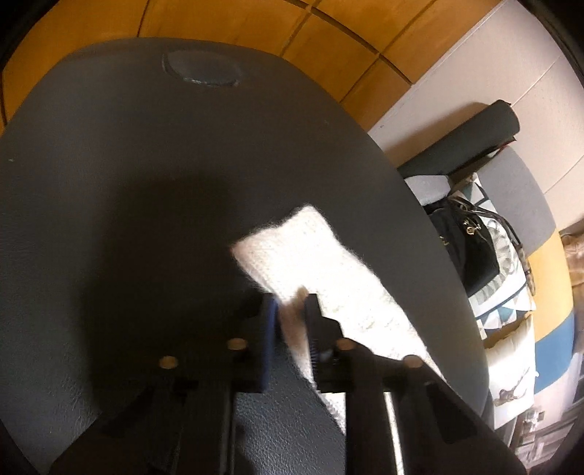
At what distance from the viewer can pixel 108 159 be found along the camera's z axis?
4.33 inches

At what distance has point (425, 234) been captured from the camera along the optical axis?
0.857ft

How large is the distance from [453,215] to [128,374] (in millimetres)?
694

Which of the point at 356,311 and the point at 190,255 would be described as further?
the point at 356,311

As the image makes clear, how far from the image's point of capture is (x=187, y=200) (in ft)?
0.420

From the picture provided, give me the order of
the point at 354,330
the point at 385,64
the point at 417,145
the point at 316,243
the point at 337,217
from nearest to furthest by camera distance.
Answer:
the point at 354,330 < the point at 316,243 < the point at 337,217 < the point at 385,64 < the point at 417,145

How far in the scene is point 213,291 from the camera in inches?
4.38

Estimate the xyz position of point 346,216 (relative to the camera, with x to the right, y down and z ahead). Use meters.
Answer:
(0.051, -0.025, 0.192)

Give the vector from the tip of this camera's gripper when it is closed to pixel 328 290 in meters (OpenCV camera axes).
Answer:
(0.027, -0.004, 0.015)

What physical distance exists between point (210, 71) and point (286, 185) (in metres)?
0.216

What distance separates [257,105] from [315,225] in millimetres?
162

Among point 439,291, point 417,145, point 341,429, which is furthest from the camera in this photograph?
point 417,145

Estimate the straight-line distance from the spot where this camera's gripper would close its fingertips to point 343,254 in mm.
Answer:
62

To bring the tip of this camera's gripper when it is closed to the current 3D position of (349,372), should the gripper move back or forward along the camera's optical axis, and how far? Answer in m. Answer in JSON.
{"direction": "back", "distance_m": 0.063}

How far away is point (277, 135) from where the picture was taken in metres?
0.204

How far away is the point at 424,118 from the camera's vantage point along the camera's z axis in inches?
31.64

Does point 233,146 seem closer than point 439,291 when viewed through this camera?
Yes

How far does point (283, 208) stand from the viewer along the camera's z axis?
0.529ft

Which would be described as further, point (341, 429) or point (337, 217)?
point (337, 217)

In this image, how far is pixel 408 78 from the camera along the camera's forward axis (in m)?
0.714

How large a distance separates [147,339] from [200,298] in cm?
3.6

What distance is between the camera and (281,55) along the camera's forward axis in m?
0.438

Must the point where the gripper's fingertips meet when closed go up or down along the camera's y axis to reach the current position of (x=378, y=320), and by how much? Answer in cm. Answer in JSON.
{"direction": "down", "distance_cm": 2.3}

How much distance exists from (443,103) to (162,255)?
46.93 inches

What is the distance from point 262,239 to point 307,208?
0.169 ft

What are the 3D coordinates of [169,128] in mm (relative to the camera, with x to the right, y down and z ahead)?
(-95, -93, 147)

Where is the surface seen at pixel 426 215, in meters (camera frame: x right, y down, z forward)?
(0.210, -0.043, 0.292)
